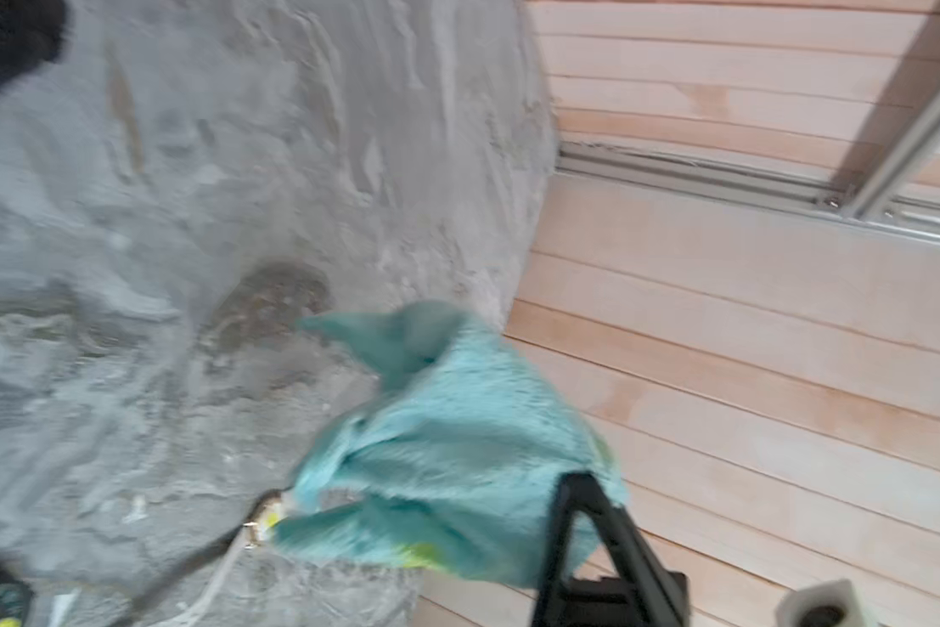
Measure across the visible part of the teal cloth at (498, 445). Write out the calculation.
Real size: about 12.7 cm
Opposite edges: (330, 425), (614, 460)
Apparent size = sqrt((614 - 330)^2 + (460 - 425)^2) = 286 px
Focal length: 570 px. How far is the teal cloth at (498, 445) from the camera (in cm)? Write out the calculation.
Depth = focal length * real size / apparent size = 570 * 12.7 / 286 = 25.3 cm
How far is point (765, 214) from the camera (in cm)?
73.2
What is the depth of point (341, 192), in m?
0.357
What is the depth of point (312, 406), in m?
0.395
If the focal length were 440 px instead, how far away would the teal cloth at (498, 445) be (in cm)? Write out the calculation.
Depth = focal length * real size / apparent size = 440 * 12.7 / 286 = 19.5 cm
